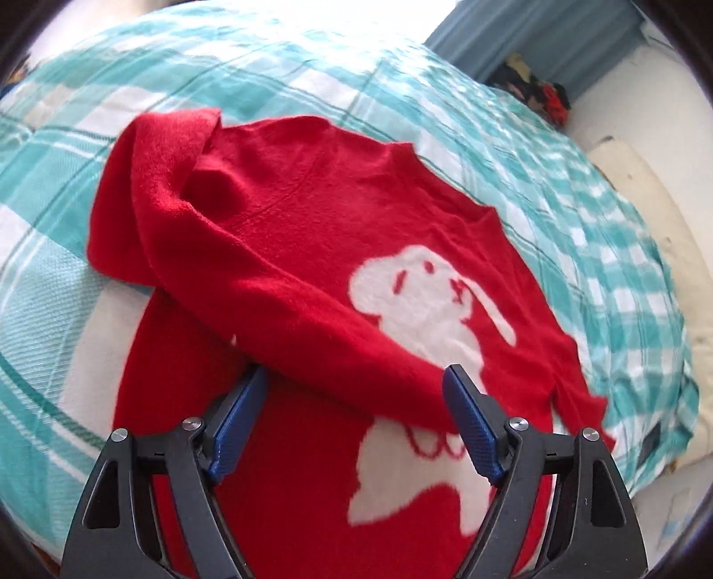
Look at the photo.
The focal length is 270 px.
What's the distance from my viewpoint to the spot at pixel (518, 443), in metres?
0.06
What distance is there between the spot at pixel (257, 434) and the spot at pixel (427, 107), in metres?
0.52
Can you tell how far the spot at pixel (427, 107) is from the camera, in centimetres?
39
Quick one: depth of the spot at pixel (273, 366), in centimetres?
11
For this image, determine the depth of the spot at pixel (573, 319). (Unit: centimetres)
34
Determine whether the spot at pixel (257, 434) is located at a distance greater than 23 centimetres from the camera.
No.
